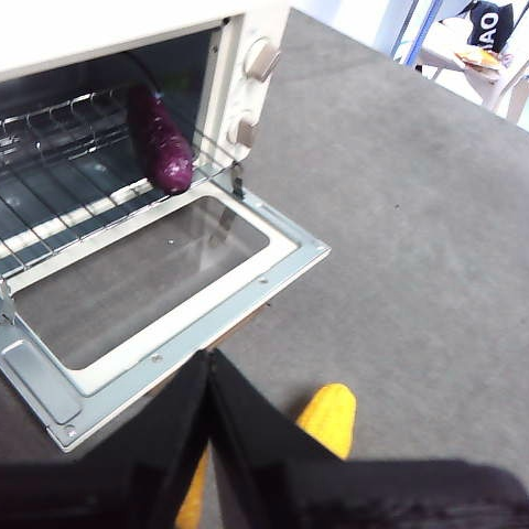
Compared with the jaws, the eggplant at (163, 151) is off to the left.
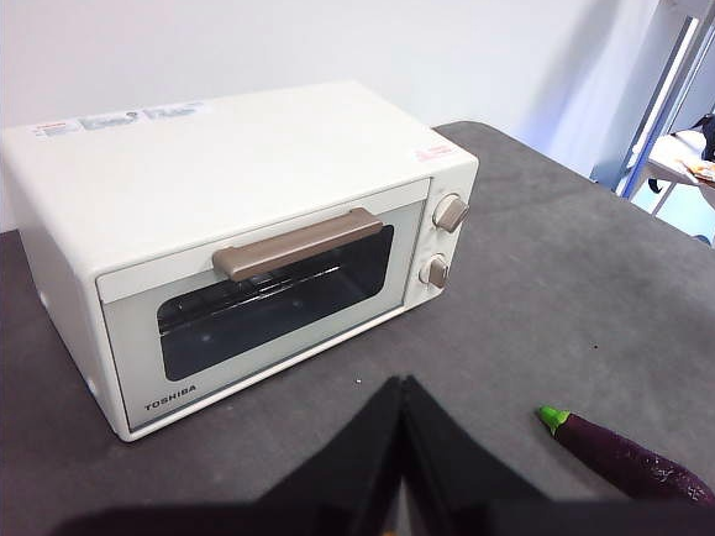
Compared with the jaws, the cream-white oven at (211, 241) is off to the left.
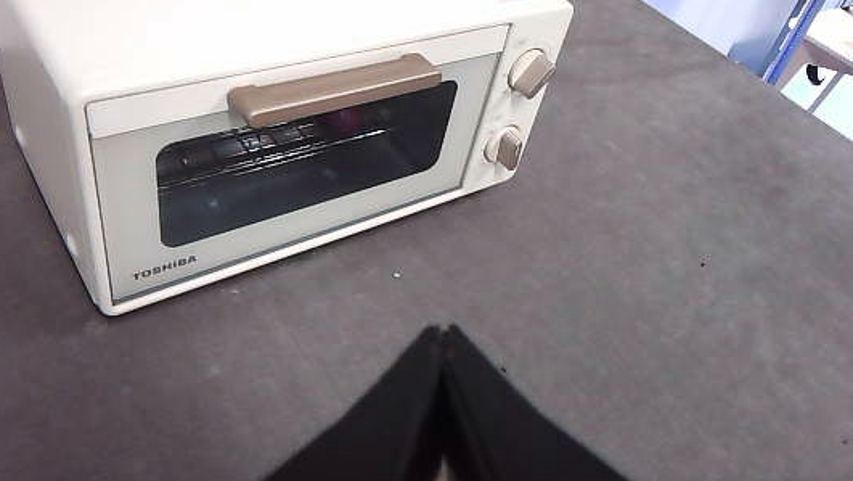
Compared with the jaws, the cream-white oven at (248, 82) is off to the left.
